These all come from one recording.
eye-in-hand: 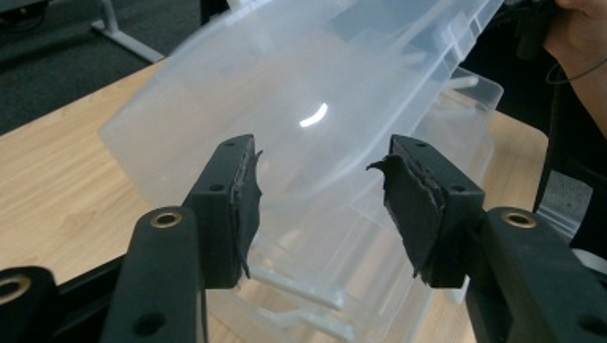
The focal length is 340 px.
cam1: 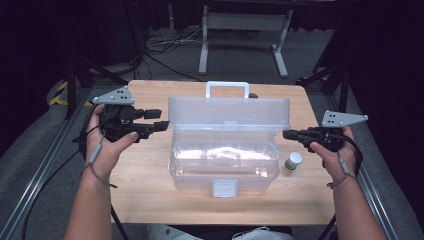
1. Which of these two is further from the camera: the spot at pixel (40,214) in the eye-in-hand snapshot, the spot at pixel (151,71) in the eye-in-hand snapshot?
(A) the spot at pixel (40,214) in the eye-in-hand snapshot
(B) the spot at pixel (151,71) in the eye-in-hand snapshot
B
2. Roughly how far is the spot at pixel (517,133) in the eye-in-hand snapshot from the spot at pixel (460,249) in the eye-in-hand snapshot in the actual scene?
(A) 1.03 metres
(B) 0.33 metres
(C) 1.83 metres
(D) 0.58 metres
D
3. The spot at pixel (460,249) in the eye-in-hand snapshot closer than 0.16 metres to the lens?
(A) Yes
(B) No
A
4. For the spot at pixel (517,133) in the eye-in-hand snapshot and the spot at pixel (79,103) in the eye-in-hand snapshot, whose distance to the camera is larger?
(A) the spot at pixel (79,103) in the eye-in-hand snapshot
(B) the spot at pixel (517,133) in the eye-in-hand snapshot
B
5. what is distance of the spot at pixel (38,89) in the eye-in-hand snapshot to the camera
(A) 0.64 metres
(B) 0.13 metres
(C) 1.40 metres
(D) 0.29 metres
C
